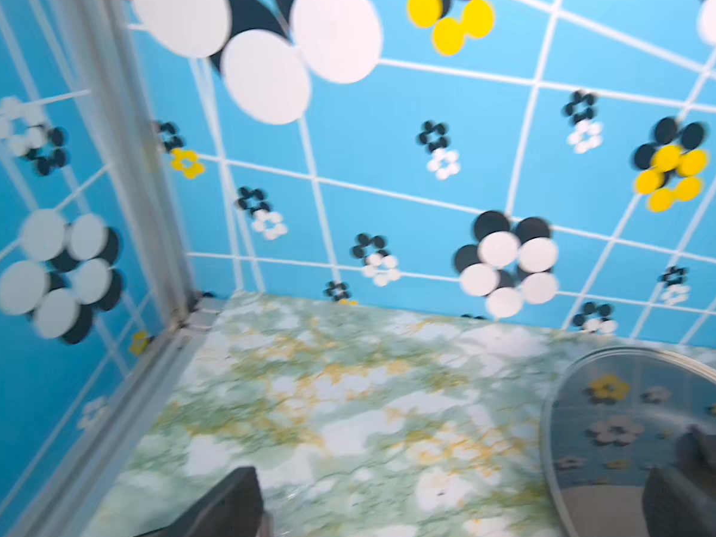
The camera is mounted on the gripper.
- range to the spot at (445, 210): 20 in
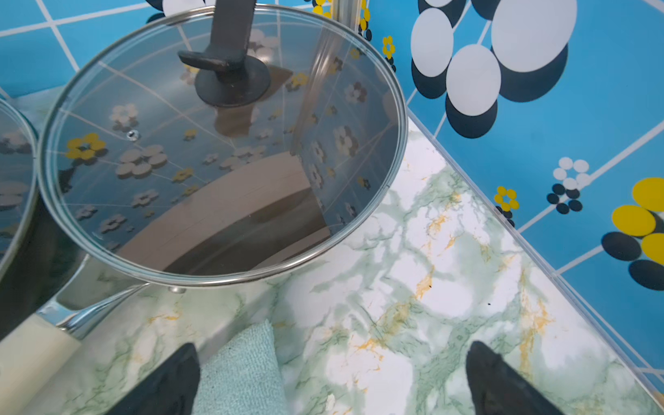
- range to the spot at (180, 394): 3 in
